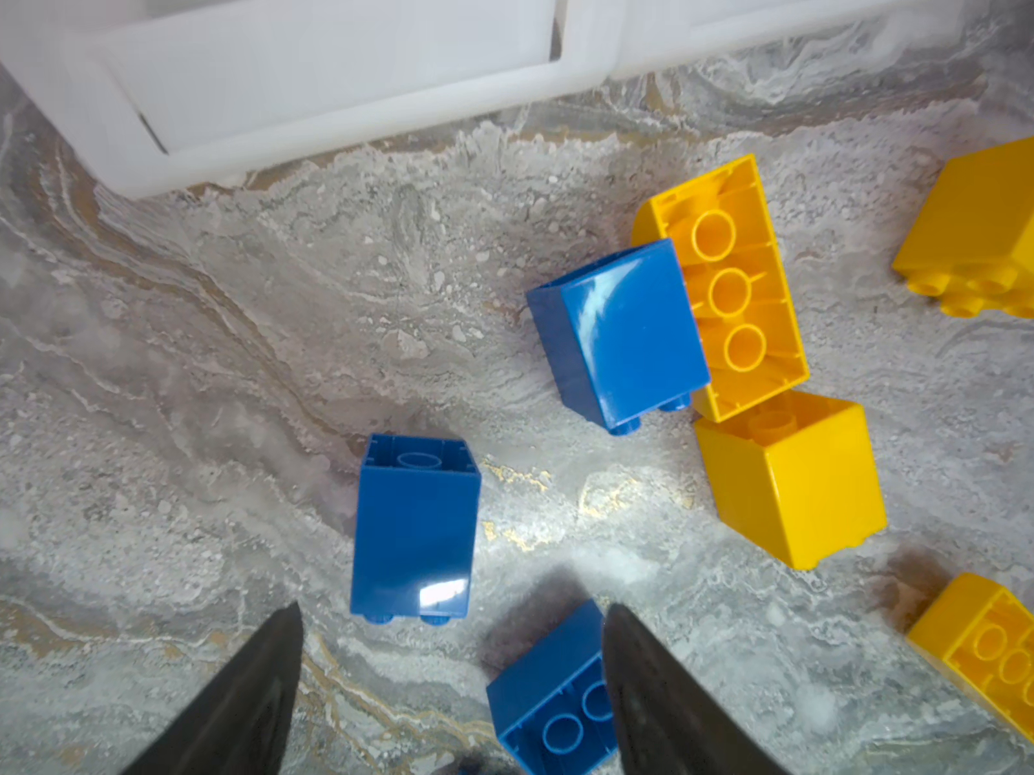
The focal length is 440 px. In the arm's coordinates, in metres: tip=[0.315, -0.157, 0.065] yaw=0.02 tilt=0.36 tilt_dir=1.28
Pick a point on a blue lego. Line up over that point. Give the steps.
Blue lego: pixel (421, 475)
Spot straight below the gripper: (442, 566)
Offset right in the picture ≈ -0.006 m
Offset up in the picture ≈ 0.024 m
Picture right, in the arm's axes = (cos(yaw), sin(yaw)) = (cos(0.02), sin(0.02)) = (1.000, 0.020)
Picture up, in the arm's axes = (-sin(yaw), cos(yaw)) = (-0.020, 1.000)
Move = offset right · picture right + offset up · picture up = -0.006 · (1.000, 0.020) + 0.024 · (-0.020, 1.000) = (-0.006, 0.024) m
Goal = tip + move = (0.315, -0.157) + (-0.006, 0.024) = (0.309, -0.133) m
Length of the move = √((-0.006)² + 0.024²) = 0.025 m
Already lined up (within 0.02 m)? 0.025 ≥ 0.02, so no
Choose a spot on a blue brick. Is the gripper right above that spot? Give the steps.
Blue brick: pixel (550, 703)
Spot straight below the gripper: (442, 566)
Offset right in the picture ≈ 0.036 m
Offset up in the picture ≈ -0.054 m
Picture right, in the arm's axes = (cos(yaw), sin(yaw)) = (cos(0.02), sin(0.02)) = (1.000, 0.020)
Picture up, in the arm's axes = (-sin(yaw), cos(yaw)) = (-0.020, 1.000)
Move = offset right · picture right + offset up · picture up = 0.036 · (1.000, 0.020) + (-0.054) · (-0.020, 1.000) = (0.037, -0.053) m
Goal = tip + move = (0.315, -0.157) + (0.037, -0.053) = (0.352, -0.210) m
Length of the move = √(0.037² + (-0.053)²) = 0.065 m
Lined up (within 0.02 m)? 0.065 ≥ 0.02, so no
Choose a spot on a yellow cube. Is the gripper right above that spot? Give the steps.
Yellow cube: pixel (787, 458)
Spot straight below the gripper: (442, 566)
Offset right in the picture ≈ 0.099 m
Offset up in the picture ≈ 0.026 m
Picture right, in the arm's axes = (cos(yaw), sin(yaw)) = (cos(0.02), sin(0.02)) = (1.000, 0.020)
Picture up, in the arm's axes = (-sin(yaw), cos(yaw)) = (-0.020, 1.000)
Move = offset right · picture right + offset up · picture up = 0.099 · (1.000, 0.020) + 0.026 · (-0.020, 1.000) = (0.098, 0.028) m
Goal = tip + move = (0.315, -0.157) + (0.098, 0.028) = (0.413, -0.129) m
Length of the move = √(0.098² + 0.028²) = 0.102 m
Lined up (within 0.02 m)? 0.102 ≥ 0.02, so no
